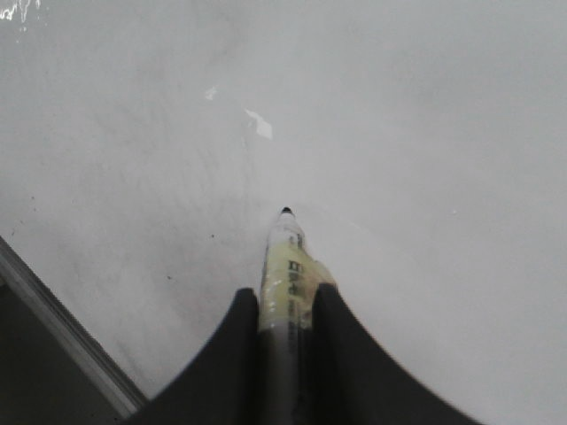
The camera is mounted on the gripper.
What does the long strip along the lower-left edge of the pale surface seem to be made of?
It seems to be made of metal.
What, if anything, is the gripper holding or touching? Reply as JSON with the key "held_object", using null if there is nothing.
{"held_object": "a slim, pale yellowish object with a dark pointed tip"}
Give the range difference of the spot at pixel (x=189, y=107) relative to the spot at pixel (x=440, y=348).
5.2 cm
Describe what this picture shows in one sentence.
Dark gripper fingers hold a slim, pale yellowish object with a dark pointed tip over a scuffed whitish surface, with a dark area beyond its edge at the lower left.
Find the depth of the spot at (x=285, y=265).
11.3 cm
What's the depth of the spot at pixel (x=138, y=377) in this frame?
25.1 cm
